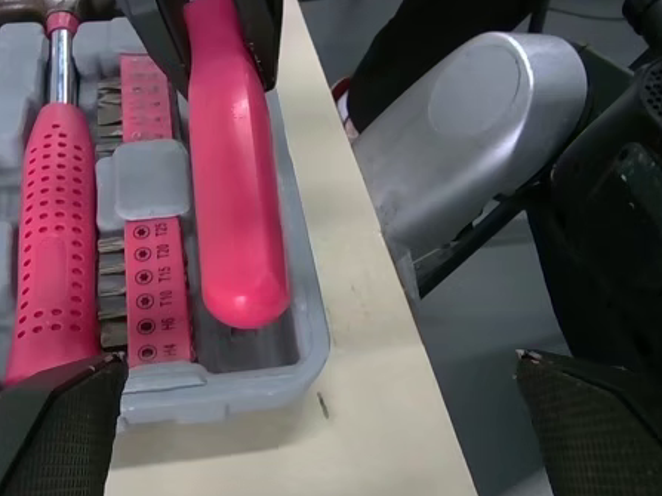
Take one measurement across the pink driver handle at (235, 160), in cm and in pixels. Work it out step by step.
Physical span ~ 2.0 cm
Edges: (193, 165), (272, 156)
Apparent span = sqrt((272 - 193)**2 + (165 - 156)**2) = 80 px
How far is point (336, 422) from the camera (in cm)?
15.9
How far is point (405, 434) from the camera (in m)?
0.158
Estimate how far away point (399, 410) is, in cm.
16.1
